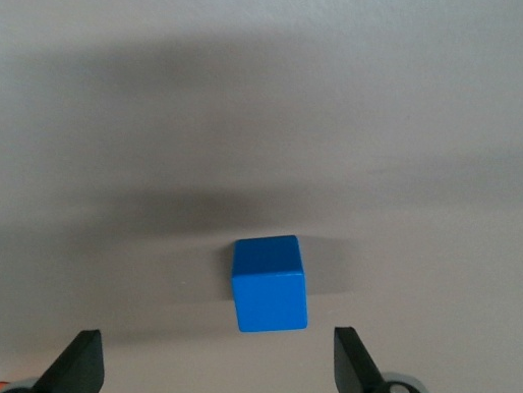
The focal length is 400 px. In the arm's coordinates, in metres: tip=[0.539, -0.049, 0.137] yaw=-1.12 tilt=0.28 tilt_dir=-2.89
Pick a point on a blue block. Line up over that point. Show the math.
Blue block: at (268, 278)
Going straight down, the gripper lands at: (238, 199)
Offset right in the image ~ 0.022 m
Offset up in the image ~ -0.037 m
Image right, in the arm's axes = (cos(yaw), sin(yaw)) = (cos(-1.12), sin(-1.12)) = (0.436, -0.900)
Image up, in the arm's axes = (-sin(yaw), cos(yaw)) = (0.900, 0.436)
Move = offset right * image right + offset up * image up = 0.022 * (0.436, -0.900) + (-0.037) * (0.900, 0.436) = (-0.024, -0.036) m
New position = tip + move = (0.539, -0.049) + (-0.024, -0.036) = (0.515, -0.085) m
Length of the move = sqrt((-0.024)**2 + (-0.036)**2) = 0.043 m
Lined up before moving (within 0.02 m)? 0.043 >= 0.02, so no
